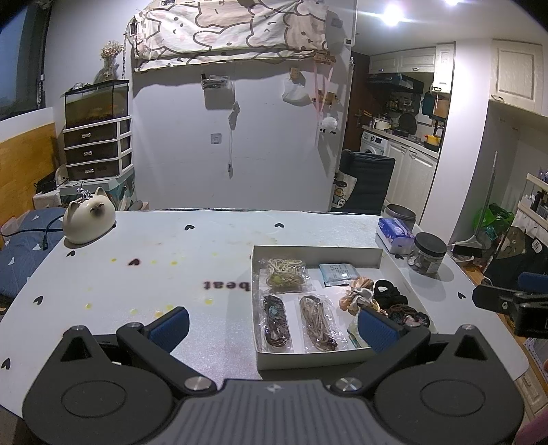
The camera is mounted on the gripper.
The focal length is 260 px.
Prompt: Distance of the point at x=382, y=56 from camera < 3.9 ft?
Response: No.

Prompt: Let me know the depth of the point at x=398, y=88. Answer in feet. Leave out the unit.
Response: 7.9

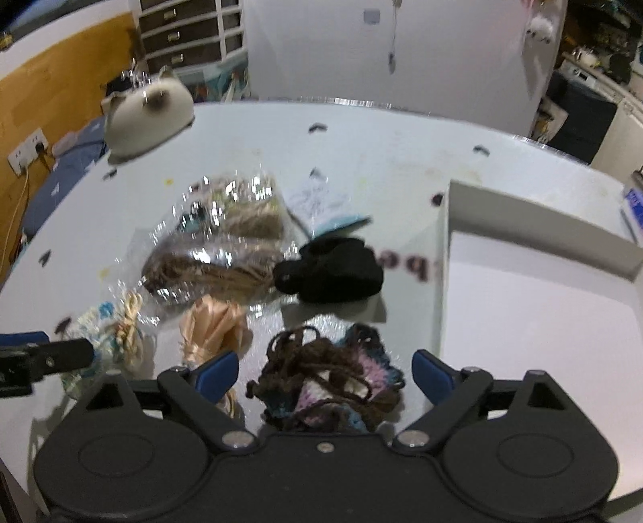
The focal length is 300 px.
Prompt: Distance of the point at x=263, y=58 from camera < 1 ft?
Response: No.

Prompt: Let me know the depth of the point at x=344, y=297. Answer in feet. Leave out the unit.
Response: 0.8

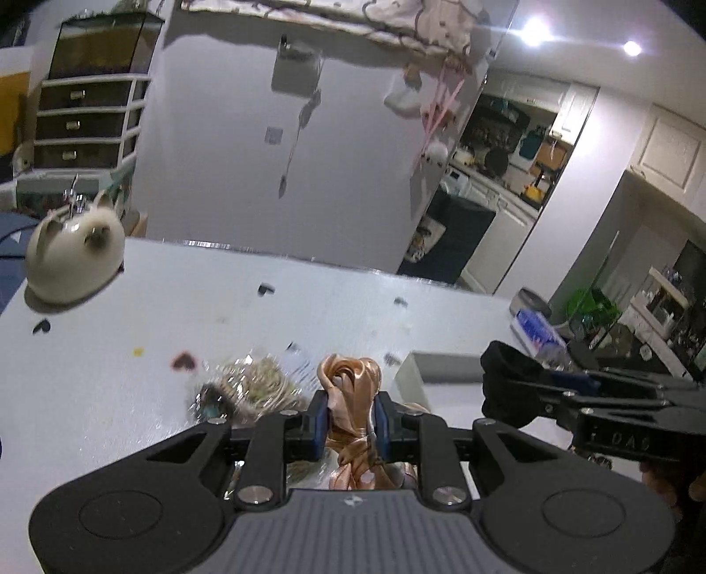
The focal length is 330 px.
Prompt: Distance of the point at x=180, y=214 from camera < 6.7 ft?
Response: Yes.

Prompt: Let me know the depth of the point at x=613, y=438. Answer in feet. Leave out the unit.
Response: 0.4

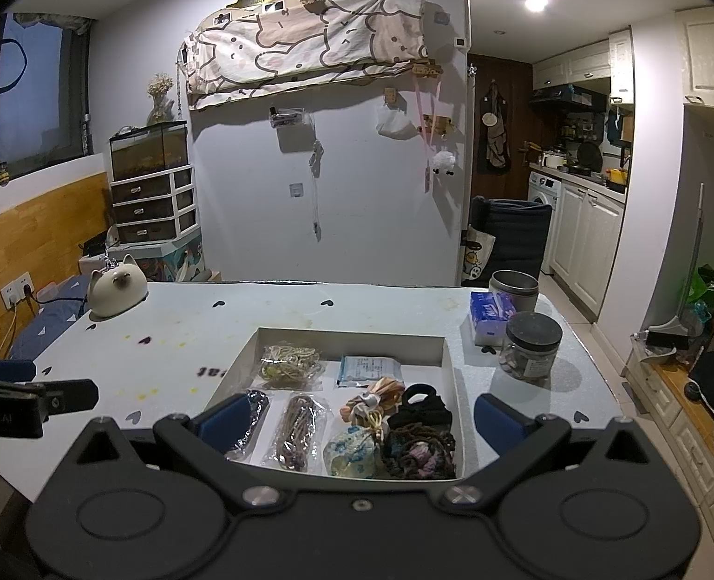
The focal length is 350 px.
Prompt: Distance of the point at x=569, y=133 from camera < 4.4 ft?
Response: No.

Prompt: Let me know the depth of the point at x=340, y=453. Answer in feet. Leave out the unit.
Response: 1.1

